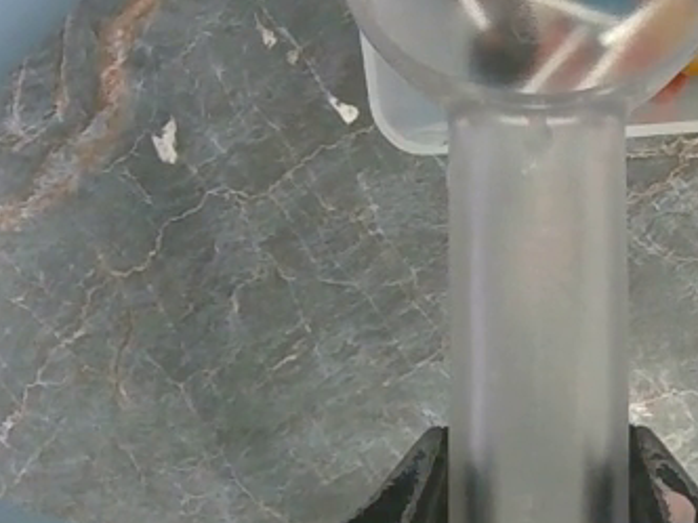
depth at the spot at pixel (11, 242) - 26.6 cm.
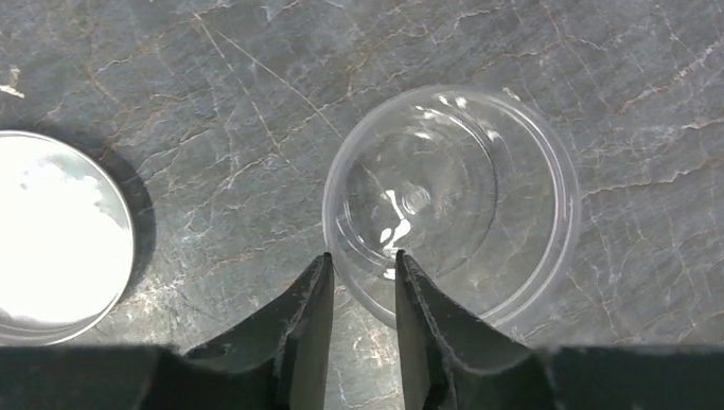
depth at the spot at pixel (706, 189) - 22.0 cm.
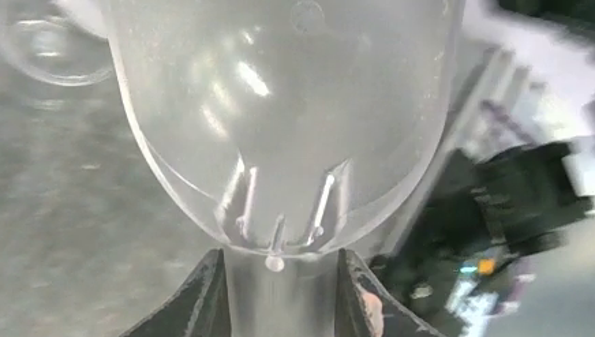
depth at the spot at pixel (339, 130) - 13.4 cm.
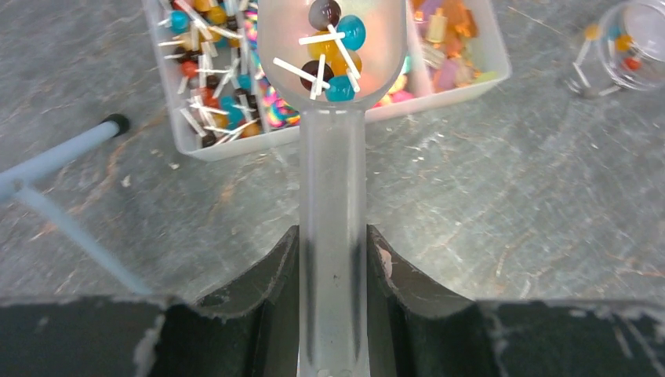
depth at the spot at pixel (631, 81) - 35.7 cm.
